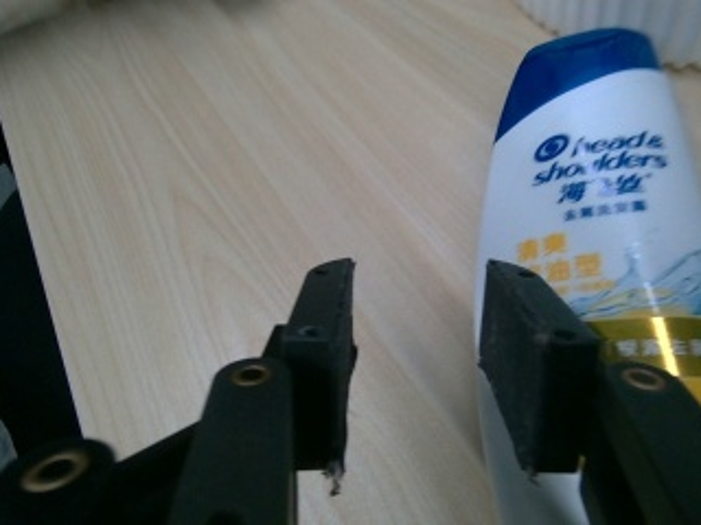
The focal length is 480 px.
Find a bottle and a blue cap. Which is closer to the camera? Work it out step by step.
Bottle: pixel (596, 213), depth ≈ 11.9 cm
Blue cap: pixel (568, 62), depth ≈ 14.7 cm
Depths: 11.9 < 14.7
Closer: bottle
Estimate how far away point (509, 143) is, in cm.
14.4
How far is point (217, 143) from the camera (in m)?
0.22
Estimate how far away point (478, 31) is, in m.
0.21
